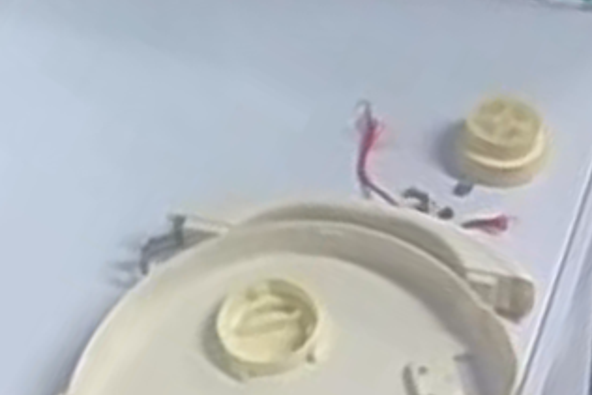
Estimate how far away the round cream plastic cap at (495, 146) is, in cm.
80.0
